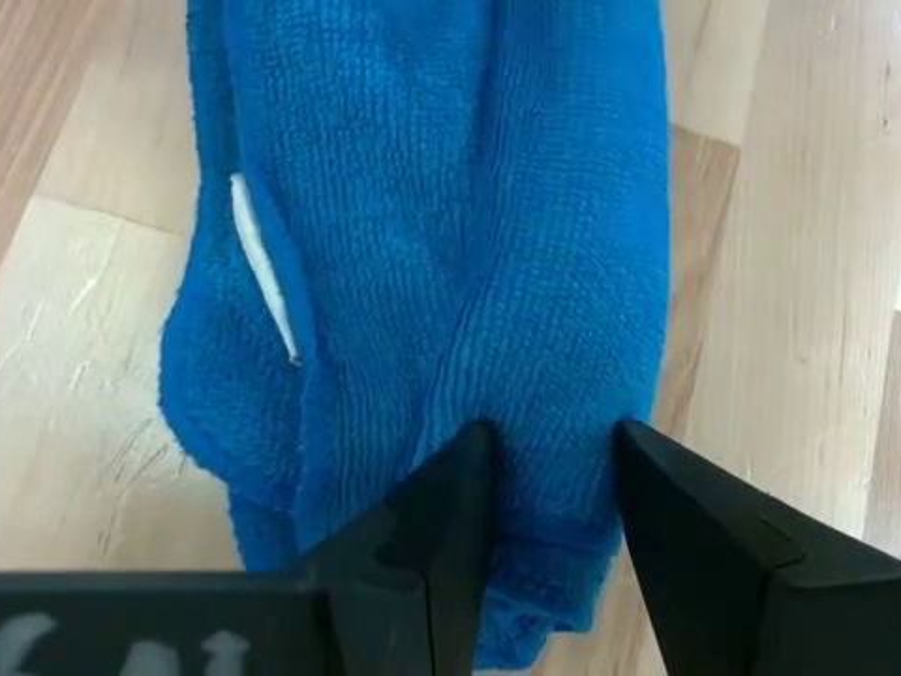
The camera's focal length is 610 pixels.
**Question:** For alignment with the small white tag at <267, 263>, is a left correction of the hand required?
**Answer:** Yes

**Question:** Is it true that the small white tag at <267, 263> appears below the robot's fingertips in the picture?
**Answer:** No

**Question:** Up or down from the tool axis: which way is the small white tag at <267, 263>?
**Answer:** Up

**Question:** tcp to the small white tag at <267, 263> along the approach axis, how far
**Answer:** 0.2 in

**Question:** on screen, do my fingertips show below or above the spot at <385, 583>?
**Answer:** Above

